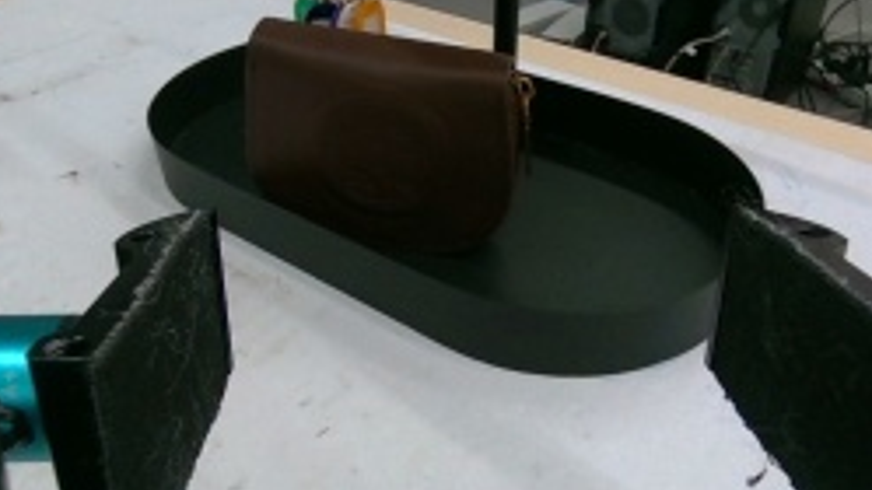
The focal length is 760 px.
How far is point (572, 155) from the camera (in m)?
0.369
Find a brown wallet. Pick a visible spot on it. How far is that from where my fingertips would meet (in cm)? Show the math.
Where the fingertips would meet: pixel (469, 344), depth ≈ 11.2 cm
Brown wallet: pixel (386, 117), depth ≈ 27.7 cm
Forward = object depth − fingertip depth = 27.7 − 11.2 = 16.5 cm
Right of the fingertips ≈ -1.7 cm
Down from the fingertips ≈ -7.3 cm
Straight-line distance = √(forward² + right² + down²) = √(16.5² + (-1.7)² + (-7.3)²) = 18.1 cm
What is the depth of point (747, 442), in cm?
23.9
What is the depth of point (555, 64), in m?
0.481
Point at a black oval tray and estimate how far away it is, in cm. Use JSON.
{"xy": [583, 292], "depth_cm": 29.5}
